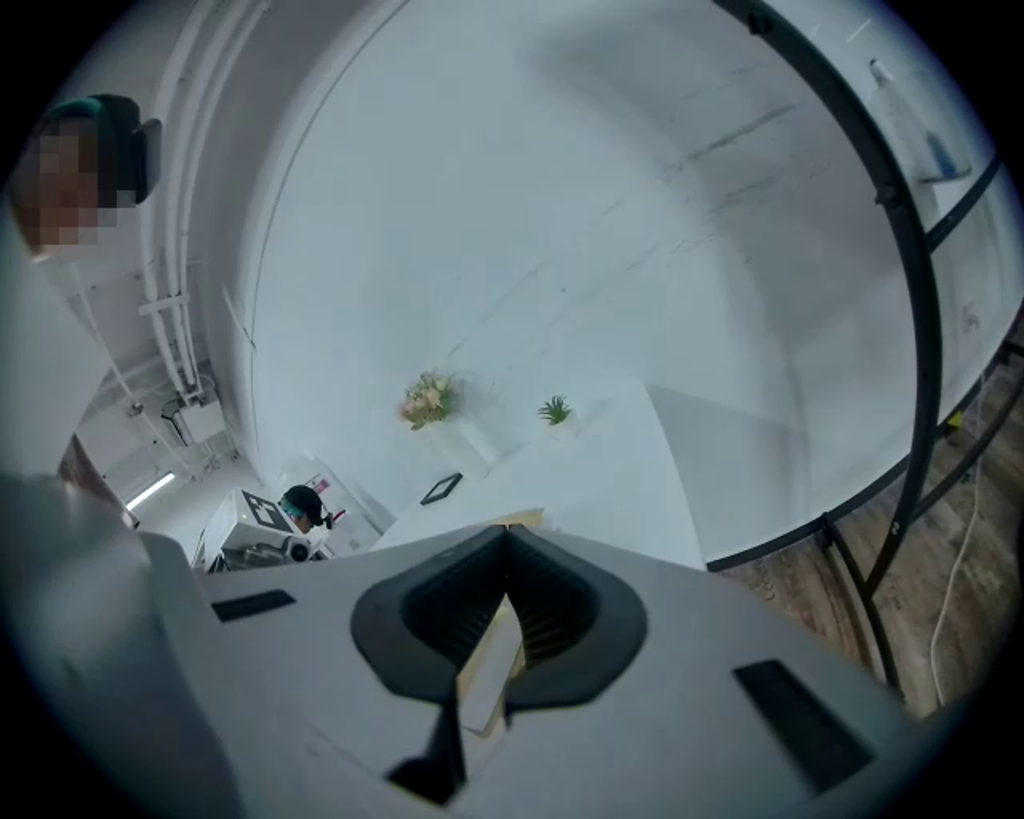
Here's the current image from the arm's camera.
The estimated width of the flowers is 16.6 centimetres.
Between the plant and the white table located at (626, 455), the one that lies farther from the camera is the plant.
